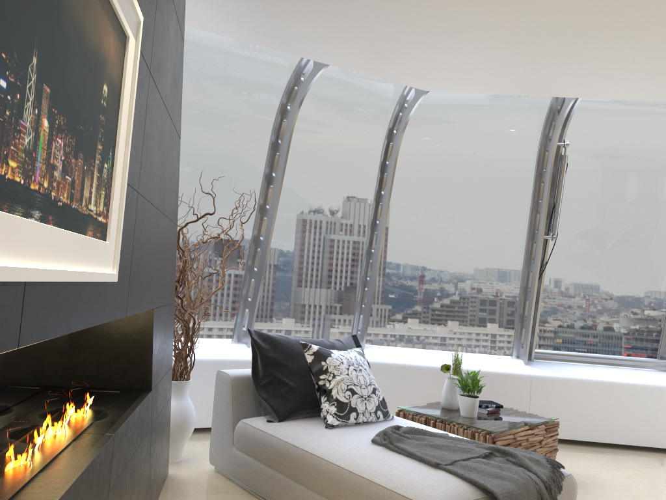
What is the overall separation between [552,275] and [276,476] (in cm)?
372

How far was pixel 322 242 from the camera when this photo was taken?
5702 millimetres

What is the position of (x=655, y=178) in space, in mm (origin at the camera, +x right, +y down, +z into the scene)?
(3102, -692, 5553)

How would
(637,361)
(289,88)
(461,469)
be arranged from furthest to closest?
(637,361) > (289,88) > (461,469)

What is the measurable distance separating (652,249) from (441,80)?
3019 millimetres

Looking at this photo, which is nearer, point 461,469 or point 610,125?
point 461,469

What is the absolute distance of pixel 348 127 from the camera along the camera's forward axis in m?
5.45

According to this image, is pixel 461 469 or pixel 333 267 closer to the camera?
pixel 461 469

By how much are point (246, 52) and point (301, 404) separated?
2.78 metres

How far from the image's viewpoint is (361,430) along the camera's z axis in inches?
139

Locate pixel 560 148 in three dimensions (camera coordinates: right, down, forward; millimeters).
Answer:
(2102, -941, 5333)

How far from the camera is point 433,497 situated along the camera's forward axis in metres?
2.55

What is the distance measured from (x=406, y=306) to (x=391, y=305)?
6.2 inches

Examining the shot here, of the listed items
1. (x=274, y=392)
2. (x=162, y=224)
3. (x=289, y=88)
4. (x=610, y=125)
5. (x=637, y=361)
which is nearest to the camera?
(x=162, y=224)

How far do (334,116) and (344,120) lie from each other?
0.11 meters

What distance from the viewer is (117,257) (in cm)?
168

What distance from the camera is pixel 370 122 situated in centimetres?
550

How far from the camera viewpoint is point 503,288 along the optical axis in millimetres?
5921

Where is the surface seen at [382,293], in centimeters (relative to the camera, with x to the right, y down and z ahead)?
(52, 45, 605)

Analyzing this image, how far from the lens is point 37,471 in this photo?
1.55m

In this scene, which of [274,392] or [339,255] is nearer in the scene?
[274,392]

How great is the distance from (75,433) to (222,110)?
3500 millimetres

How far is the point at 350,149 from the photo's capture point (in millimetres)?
5559
